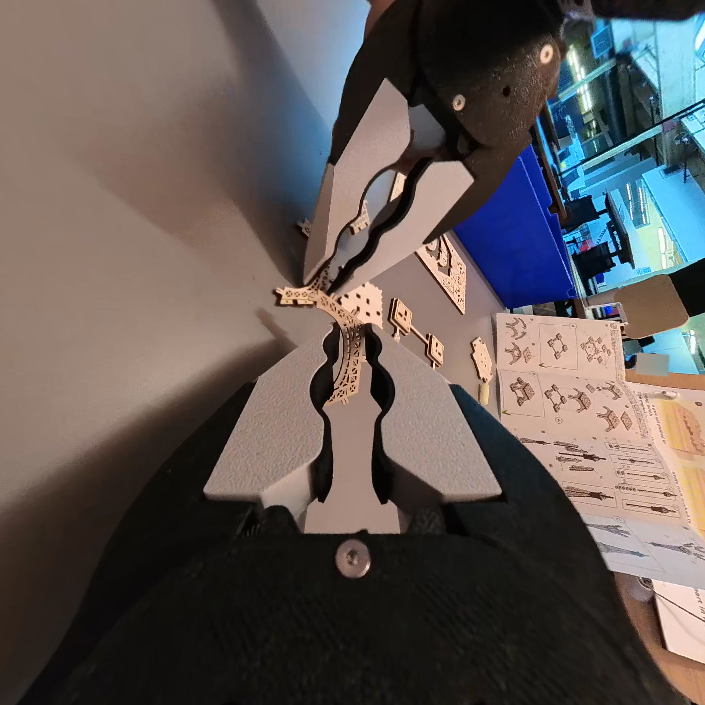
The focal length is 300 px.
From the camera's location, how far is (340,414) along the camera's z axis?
186 millimetres

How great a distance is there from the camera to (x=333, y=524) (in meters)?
0.163

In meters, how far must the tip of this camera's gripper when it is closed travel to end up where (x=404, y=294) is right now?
0.142

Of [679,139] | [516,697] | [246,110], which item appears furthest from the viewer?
[679,139]

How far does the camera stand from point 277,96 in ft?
0.686

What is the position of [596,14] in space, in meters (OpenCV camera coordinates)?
(0.088, -0.122, 0.106)

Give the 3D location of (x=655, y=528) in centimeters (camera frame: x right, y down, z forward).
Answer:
(30.0, 17.4, 29.2)

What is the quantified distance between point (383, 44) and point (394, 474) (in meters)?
0.168

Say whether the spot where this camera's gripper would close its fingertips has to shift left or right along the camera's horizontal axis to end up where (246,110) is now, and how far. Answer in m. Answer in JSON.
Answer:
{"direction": "left", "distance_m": 0.066}

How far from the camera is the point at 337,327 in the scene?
0.449 feet

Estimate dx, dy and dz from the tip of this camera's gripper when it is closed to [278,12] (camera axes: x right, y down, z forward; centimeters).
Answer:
(-5.8, -25.3, 8.0)

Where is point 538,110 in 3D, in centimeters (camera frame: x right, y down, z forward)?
(9.0, -11.7, 14.4)

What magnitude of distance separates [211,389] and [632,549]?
1.241 feet

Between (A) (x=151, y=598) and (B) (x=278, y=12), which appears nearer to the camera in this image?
(A) (x=151, y=598)

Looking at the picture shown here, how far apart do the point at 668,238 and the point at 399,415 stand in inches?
289.95

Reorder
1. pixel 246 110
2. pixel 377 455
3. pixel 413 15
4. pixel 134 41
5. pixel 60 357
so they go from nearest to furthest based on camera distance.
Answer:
pixel 377 455 < pixel 60 357 < pixel 413 15 < pixel 134 41 < pixel 246 110

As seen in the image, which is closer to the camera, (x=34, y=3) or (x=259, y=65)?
(x=34, y=3)

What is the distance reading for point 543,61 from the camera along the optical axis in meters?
0.134

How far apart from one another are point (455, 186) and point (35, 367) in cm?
19.3

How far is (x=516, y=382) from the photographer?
408mm

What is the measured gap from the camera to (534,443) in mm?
364

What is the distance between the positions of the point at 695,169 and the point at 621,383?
7.484 m

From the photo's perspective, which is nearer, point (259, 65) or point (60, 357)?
point (60, 357)

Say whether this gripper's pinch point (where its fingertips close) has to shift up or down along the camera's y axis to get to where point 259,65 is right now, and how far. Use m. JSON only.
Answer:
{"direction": "up", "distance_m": 0.182}

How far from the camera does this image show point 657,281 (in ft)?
5.259

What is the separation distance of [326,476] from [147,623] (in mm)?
43

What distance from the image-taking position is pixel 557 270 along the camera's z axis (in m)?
0.437
